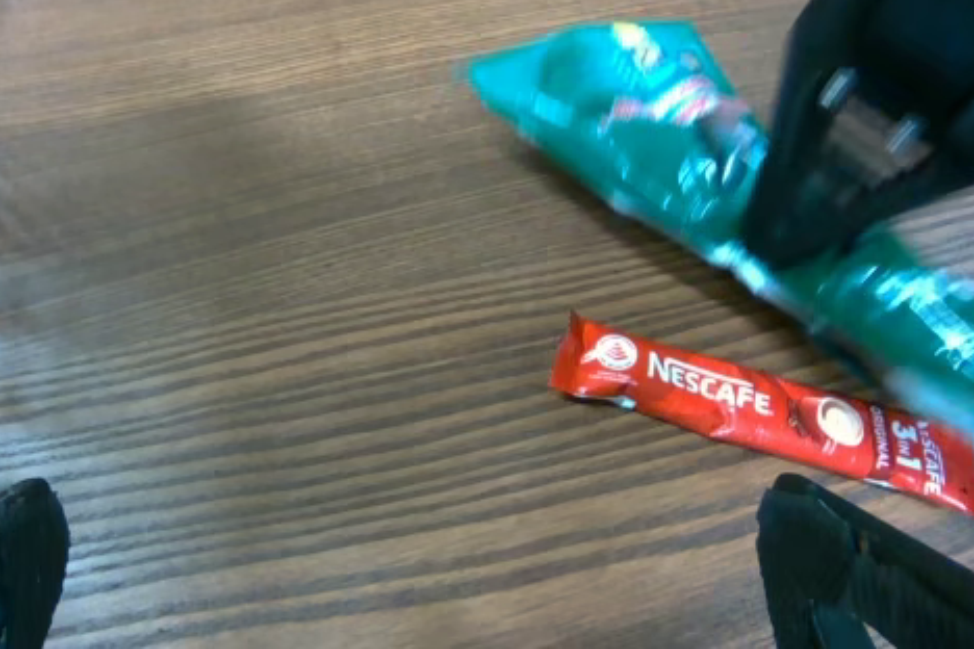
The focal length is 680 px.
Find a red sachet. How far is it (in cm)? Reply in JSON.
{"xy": [754, 410], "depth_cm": 24.4}
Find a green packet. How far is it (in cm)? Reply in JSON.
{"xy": [610, 94], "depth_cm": 27.7}
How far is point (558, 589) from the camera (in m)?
0.22
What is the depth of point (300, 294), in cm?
27.0
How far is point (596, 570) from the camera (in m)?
0.22
